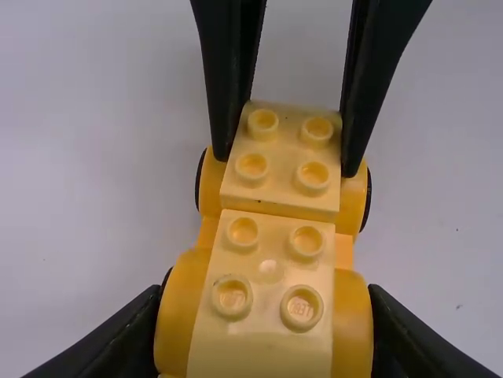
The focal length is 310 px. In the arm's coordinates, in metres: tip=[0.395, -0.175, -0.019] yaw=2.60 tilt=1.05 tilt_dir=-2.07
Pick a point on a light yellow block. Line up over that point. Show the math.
Light yellow block: pixel (262, 326)
Going straight down, the gripper lands at: (259, 303)
Gap right in the image ~ 0.002 m
Gap up in the image ~ -0.011 m
Image right, in the arm's axes = (cos(yaw), sin(yaw)) = (cos(2.60), sin(2.60)) = (-0.857, 0.516)
Image up, in the arm's axes = (-sin(yaw), cos(yaw)) = (-0.516, -0.857)
Move = gap right * image right + gap up * image up = 0.002 * (-0.857, 0.516) + (-0.011) * (-0.516, -0.857) = (0.004, 0.010) m
Goal = tip + move = (0.395, -0.175) + (0.004, 0.010) = (0.399, -0.165) m
Length of the move = sqrt(0.004**2 + 0.010**2) = 0.011 m
Lined up before moving (within 0.02 m)? 0.011 < 0.02, so yes
